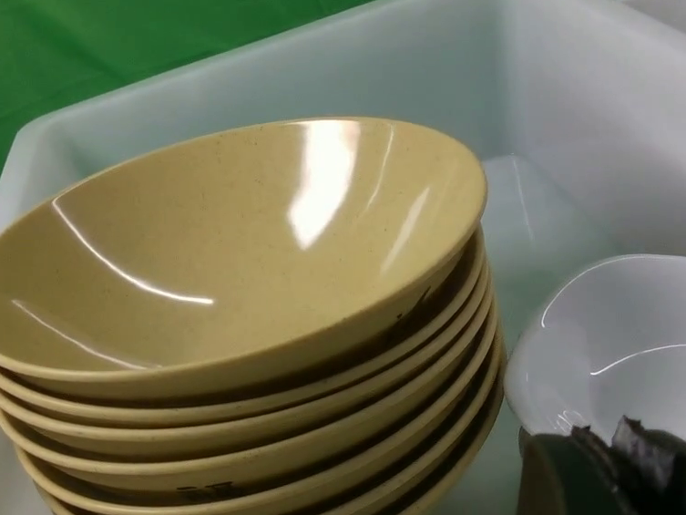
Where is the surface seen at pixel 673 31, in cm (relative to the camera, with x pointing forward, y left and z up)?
(46.8, -17.9, 12.2)

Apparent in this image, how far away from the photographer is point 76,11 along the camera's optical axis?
2.017ft

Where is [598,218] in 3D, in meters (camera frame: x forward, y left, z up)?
(0.560, -0.168, 0.026)

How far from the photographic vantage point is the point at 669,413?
31.6 centimetres

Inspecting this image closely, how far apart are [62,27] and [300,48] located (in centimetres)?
18.3

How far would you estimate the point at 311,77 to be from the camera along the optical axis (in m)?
0.616

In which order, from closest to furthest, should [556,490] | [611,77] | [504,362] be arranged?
[556,490] < [504,362] < [611,77]

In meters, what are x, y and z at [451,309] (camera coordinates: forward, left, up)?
(0.290, -0.038, -0.018)

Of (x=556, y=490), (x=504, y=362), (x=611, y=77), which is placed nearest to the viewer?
(x=556, y=490)

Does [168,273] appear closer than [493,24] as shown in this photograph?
Yes

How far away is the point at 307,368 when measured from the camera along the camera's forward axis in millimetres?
262

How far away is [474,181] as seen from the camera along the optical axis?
32.8cm

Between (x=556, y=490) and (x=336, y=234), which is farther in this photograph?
(x=336, y=234)

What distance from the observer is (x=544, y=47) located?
57.6 centimetres

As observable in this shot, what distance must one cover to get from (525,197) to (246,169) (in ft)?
0.860

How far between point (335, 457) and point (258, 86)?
394 millimetres

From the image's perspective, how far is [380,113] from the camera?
63.8 cm

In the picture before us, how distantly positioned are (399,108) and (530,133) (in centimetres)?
10.0

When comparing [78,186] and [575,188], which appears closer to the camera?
[78,186]

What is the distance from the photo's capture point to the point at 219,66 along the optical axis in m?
0.604

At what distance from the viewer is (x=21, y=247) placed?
372 millimetres

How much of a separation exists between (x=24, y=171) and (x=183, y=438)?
319 mm

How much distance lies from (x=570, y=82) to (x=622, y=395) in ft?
0.939
